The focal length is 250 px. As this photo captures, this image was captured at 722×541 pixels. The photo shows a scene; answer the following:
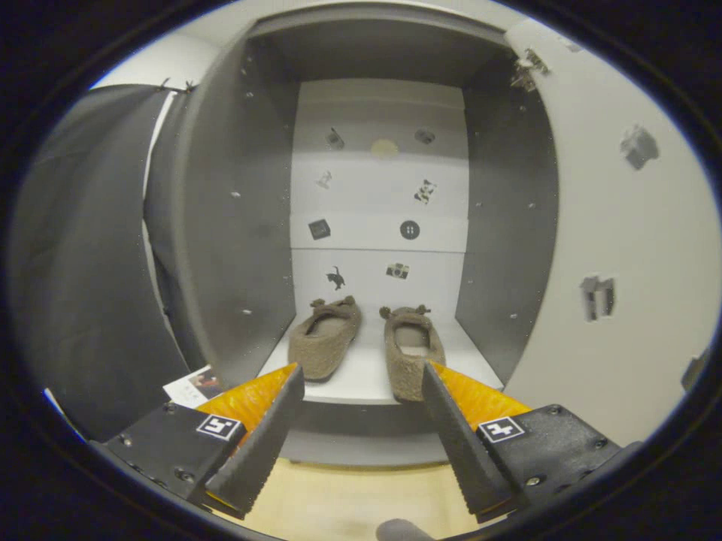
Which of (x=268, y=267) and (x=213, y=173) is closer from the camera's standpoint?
(x=213, y=173)

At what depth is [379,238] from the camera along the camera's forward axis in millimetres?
472

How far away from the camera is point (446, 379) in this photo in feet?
0.40

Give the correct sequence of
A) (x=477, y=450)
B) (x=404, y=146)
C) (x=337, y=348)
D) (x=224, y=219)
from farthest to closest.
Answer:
(x=404, y=146), (x=337, y=348), (x=224, y=219), (x=477, y=450)

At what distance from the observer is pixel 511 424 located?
6.3 centimetres

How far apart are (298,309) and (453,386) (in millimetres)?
443

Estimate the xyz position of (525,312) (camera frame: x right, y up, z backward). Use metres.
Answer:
(0.197, -0.055, -0.244)

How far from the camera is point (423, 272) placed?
48.7 cm

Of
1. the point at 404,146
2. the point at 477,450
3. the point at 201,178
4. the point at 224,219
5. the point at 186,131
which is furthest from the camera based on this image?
the point at 404,146

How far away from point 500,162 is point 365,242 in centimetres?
29.6

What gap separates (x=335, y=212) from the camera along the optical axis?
460mm

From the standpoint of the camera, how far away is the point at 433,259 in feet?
1.57

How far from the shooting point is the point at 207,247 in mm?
200

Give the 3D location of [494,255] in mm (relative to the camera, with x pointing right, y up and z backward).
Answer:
(205, 28, -340)

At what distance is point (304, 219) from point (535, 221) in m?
0.39

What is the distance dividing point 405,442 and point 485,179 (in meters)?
0.56

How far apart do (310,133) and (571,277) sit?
50.7 cm

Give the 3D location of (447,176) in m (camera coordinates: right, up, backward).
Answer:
(0.169, 0.216, -0.435)

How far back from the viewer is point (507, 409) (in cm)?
8.0

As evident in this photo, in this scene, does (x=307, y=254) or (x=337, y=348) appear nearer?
(x=337, y=348)

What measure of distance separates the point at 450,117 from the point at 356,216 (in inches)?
12.85

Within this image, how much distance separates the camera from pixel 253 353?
0.948ft
